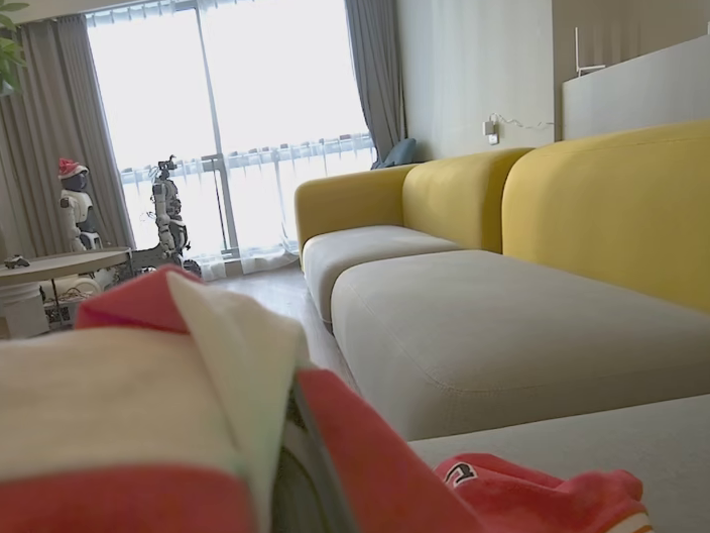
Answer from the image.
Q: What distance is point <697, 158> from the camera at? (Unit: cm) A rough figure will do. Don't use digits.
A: One hundred four centimetres.
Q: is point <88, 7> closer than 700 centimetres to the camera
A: Yes.
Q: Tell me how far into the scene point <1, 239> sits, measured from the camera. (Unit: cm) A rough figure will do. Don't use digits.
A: Two hundred fifty-nine centimetres.
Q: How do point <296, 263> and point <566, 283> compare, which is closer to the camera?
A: Point <566, 283>.
